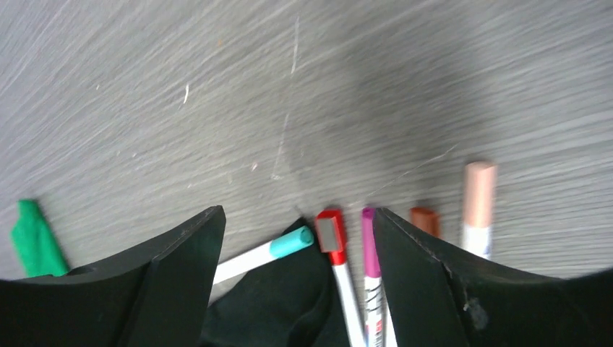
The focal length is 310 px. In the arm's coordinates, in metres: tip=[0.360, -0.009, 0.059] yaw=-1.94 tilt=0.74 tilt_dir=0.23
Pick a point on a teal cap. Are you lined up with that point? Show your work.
Teal cap: at (296, 240)
Going straight down, the gripper lands at: (333, 186)
Offset right in the picture ≈ -0.018 m
Offset up in the picture ≈ -0.034 m
Picture right, in the arm's axes = (cos(yaw), sin(yaw)) = (cos(-1.94), sin(-1.94)) = (-0.361, -0.933)
Picture up, in the arm's axes = (-sin(yaw), cos(yaw)) = (0.933, -0.361)
Move = offset right * picture right + offset up * picture up = -0.018 * (-0.361, -0.933) + (-0.034) * (0.933, -0.361) = (-0.025, 0.029) m
New position = tip + move = (0.360, -0.009) + (-0.025, 0.029) = (0.335, 0.020) m
Distance to move = sqrt((-0.025)^2 + 0.029^2) = 0.038 m
Lined up (within 0.02 m)? 0.038 >= 0.02, so no
